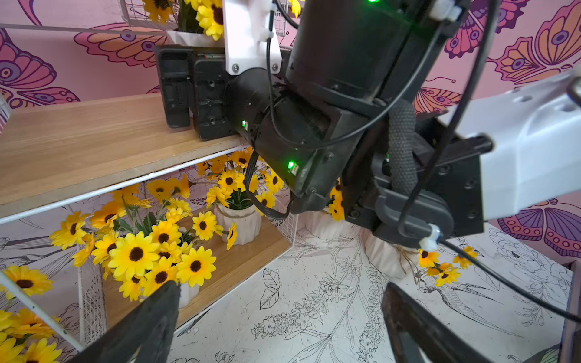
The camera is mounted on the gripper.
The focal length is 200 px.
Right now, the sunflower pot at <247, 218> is 270 millimetres from the gripper tips.
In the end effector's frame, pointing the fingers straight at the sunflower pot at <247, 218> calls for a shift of 60 millimetres left and 134 millimetres down.
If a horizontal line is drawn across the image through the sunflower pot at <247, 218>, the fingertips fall below it.
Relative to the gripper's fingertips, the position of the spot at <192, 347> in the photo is lower.
